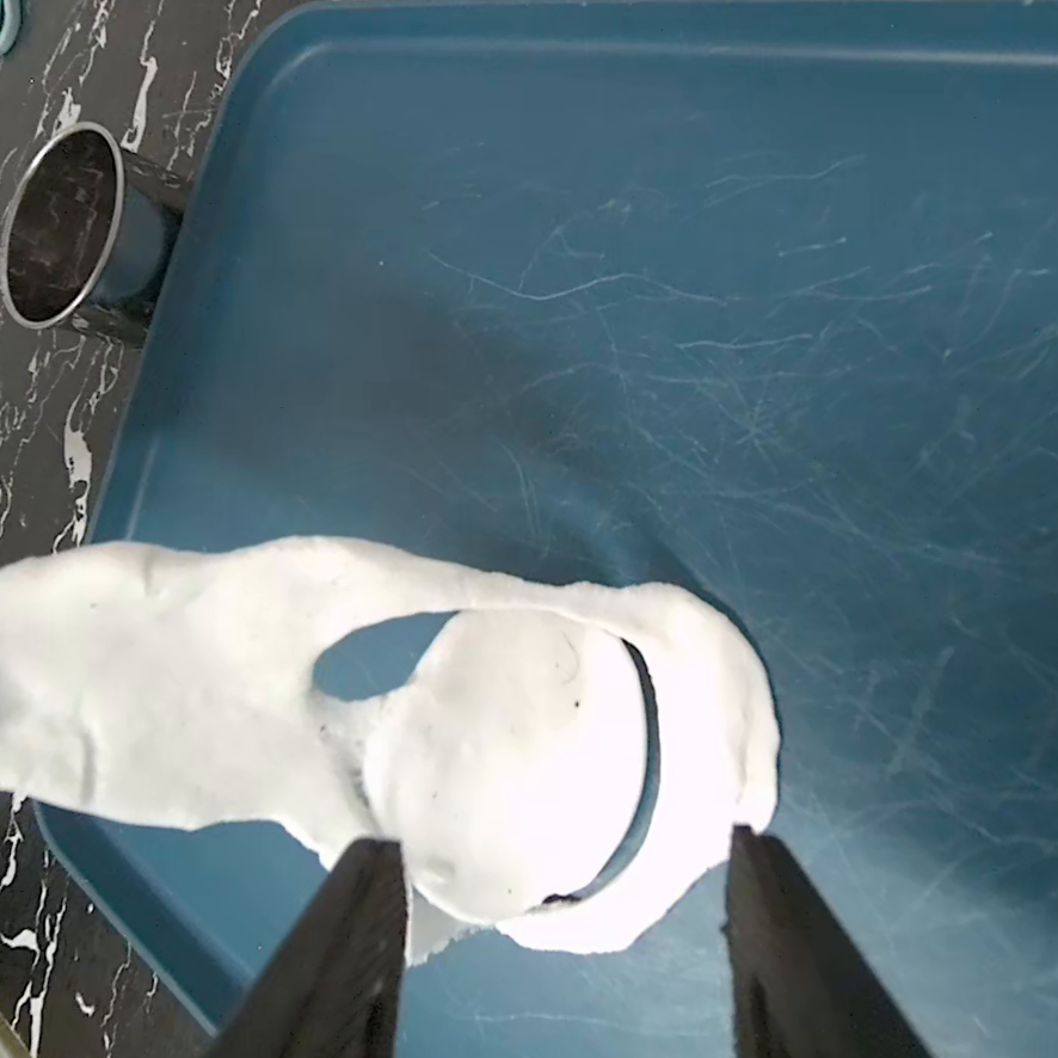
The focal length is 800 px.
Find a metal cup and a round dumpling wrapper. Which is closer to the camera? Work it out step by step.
Metal cup: pixel (82, 226), depth ≈ 29.2 cm
Round dumpling wrapper: pixel (509, 760), depth ≈ 17.6 cm
Compare the depths: 17.6 < 29.2
Closer to the camera: round dumpling wrapper
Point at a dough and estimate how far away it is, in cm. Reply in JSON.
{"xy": [148, 686], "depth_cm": 14.0}
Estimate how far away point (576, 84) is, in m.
0.217
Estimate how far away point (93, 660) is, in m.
0.136
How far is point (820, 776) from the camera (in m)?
0.155
